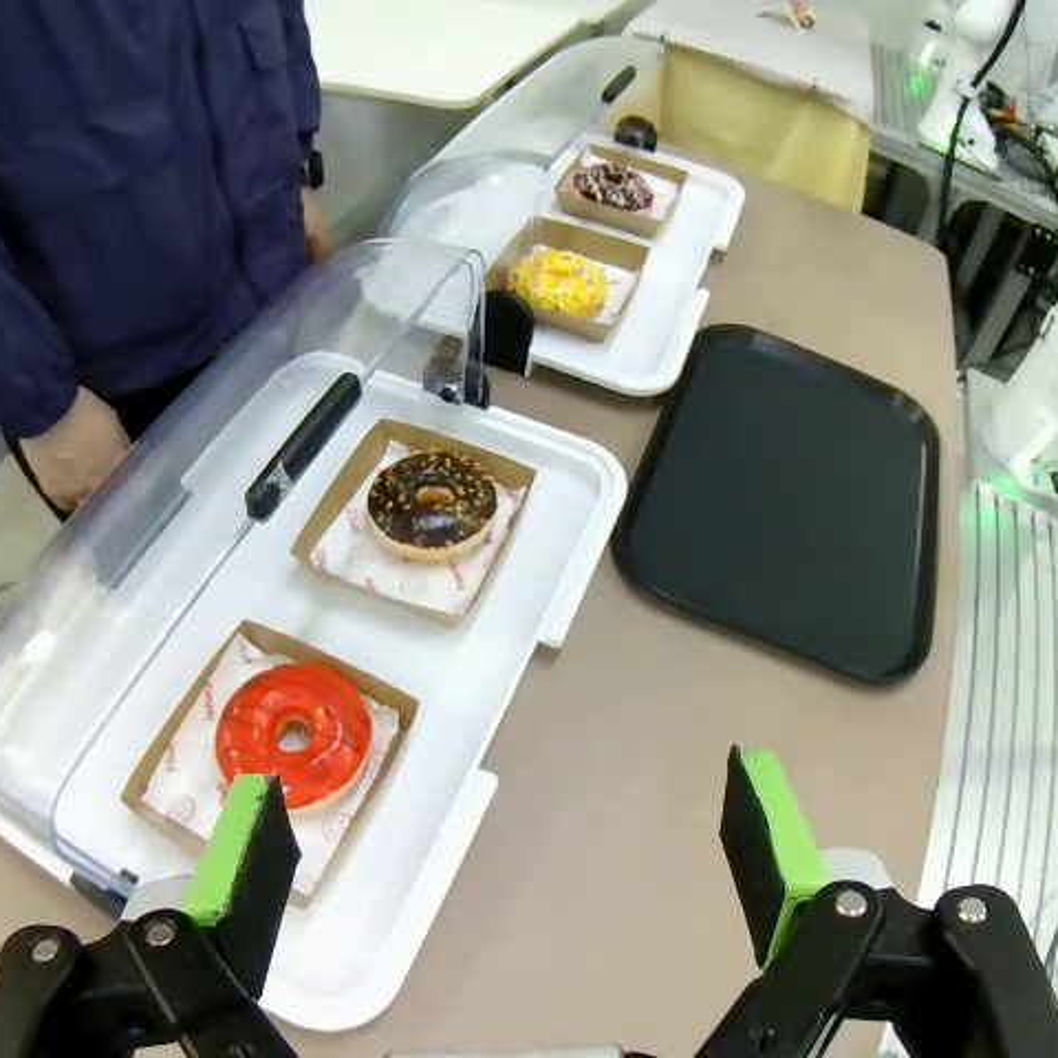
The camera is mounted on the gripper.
1. teleop here, will the chocolate donut at (x=433, y=501) fit between the pads at 5.4 in open?
yes
